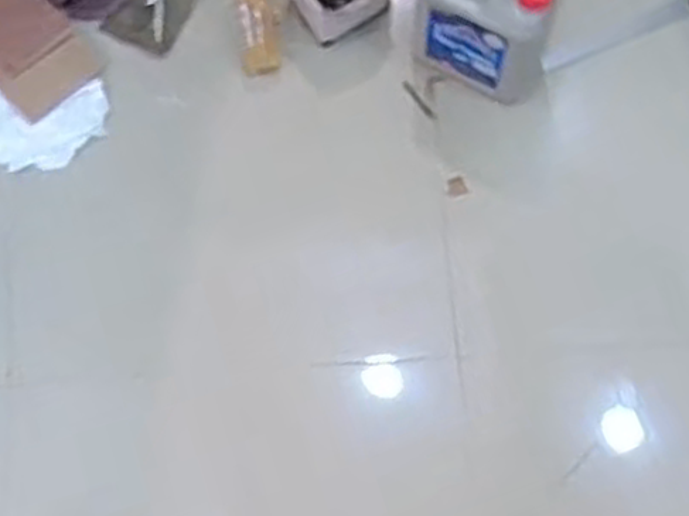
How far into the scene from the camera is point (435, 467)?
4.612ft

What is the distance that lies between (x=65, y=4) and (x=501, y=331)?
81.3cm

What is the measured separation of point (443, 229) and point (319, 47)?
336mm

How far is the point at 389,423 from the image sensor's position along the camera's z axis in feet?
4.649

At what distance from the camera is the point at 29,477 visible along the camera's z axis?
1363mm

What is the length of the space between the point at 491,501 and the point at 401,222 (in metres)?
0.400

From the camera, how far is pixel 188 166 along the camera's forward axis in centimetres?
149.5

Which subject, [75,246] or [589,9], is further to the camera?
[589,9]

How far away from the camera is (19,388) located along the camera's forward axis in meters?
1.397

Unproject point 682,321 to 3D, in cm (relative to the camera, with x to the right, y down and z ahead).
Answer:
(63.5, 11.9, 192.9)

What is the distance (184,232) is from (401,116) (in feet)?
1.168

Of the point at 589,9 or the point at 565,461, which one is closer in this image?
the point at 565,461

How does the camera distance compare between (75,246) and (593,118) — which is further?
(593,118)

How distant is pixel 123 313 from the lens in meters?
1.443

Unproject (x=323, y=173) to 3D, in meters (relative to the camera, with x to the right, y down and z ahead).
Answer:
(-0.031, -0.124, 1.488)

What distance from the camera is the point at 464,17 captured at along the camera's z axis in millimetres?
1340

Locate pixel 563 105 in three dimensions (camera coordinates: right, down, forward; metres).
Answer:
(0.377, -0.263, 1.748)

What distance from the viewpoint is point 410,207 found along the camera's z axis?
146.5 cm

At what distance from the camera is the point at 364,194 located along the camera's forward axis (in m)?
1.479

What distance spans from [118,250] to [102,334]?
0.396 feet

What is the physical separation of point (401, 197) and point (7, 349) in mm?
585
